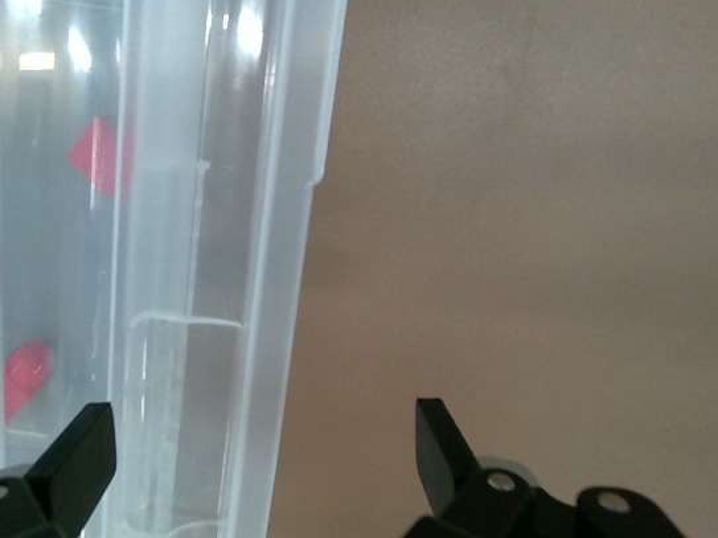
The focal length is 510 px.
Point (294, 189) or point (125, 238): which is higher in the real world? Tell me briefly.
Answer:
Point (294, 189) is higher.
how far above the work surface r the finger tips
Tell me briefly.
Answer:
The drop is 0.184 meters.
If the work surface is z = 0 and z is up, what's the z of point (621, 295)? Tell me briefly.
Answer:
Its height is 0.000 meters.
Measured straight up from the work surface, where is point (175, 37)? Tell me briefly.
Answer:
Its height is 0.153 meters.
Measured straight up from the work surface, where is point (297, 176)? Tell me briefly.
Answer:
It's 0.185 meters up.
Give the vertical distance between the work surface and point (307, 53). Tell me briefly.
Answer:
It's 0.185 meters up.
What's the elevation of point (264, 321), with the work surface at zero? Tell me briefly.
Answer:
It's 0.184 meters up.
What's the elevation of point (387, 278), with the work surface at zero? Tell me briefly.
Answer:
Its height is 0.000 meters.
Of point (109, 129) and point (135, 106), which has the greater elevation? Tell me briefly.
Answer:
Point (135, 106) is higher.
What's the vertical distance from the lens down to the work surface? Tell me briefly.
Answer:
It's 0.328 meters up.
